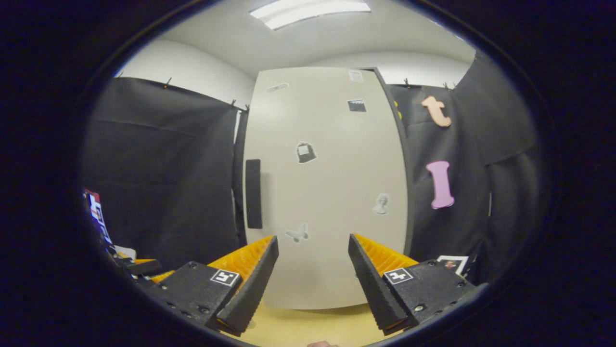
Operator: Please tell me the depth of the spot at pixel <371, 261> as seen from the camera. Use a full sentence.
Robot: Along the camera's viewing axis, the spot at pixel <371, 261> is 9.3 centimetres out.
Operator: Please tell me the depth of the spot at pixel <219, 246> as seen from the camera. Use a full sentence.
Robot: Along the camera's viewing axis, the spot at pixel <219, 246> is 79.0 centimetres out.
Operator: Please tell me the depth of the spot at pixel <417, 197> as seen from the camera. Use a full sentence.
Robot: Along the camera's viewing axis, the spot at pixel <417, 197> is 64.6 centimetres out.
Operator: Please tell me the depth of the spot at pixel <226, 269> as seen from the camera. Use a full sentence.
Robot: Along the camera's viewing axis, the spot at pixel <226, 269> is 7.8 centimetres out.
